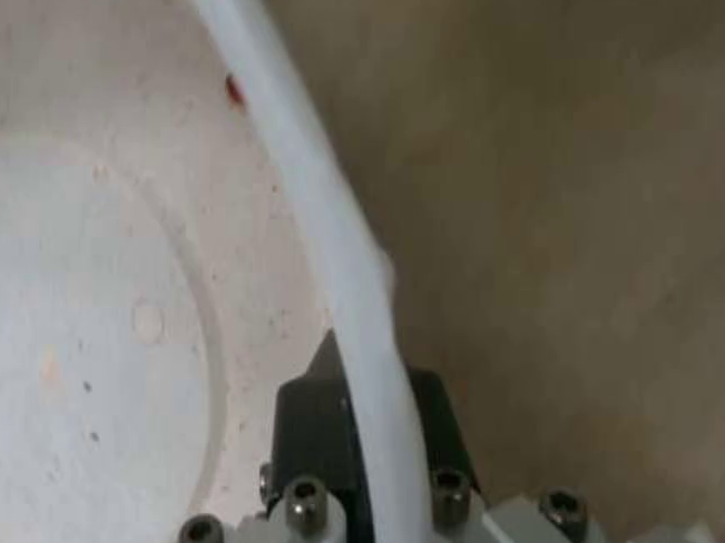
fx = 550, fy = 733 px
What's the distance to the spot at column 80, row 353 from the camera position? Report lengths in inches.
It's 6.7 inches away.
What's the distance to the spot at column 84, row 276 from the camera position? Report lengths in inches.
It's 6.6 inches away.
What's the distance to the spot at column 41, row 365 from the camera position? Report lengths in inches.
It's 6.8 inches away.
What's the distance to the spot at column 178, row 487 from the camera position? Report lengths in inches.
It's 6.8 inches away.
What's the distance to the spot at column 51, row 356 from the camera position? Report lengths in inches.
It's 6.8 inches away.
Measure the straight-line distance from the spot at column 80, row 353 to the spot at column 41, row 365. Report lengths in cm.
It's about 1.5 centimeters.
